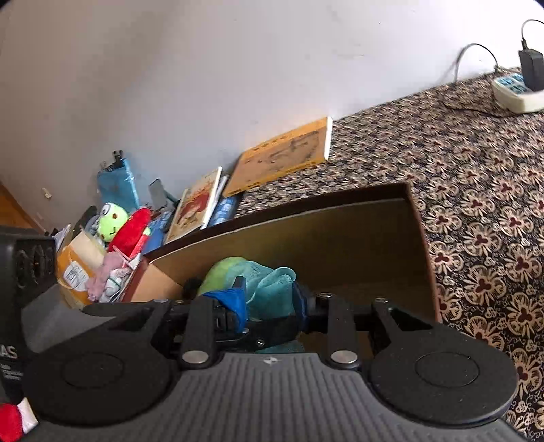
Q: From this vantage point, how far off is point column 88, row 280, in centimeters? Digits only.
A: 60.7
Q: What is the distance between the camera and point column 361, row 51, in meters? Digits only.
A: 0.414
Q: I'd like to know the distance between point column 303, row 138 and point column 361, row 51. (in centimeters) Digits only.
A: 23.6
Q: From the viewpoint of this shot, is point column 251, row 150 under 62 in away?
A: yes
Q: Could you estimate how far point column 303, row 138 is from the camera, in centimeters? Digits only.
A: 52.6
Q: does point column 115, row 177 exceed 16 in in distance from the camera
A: yes
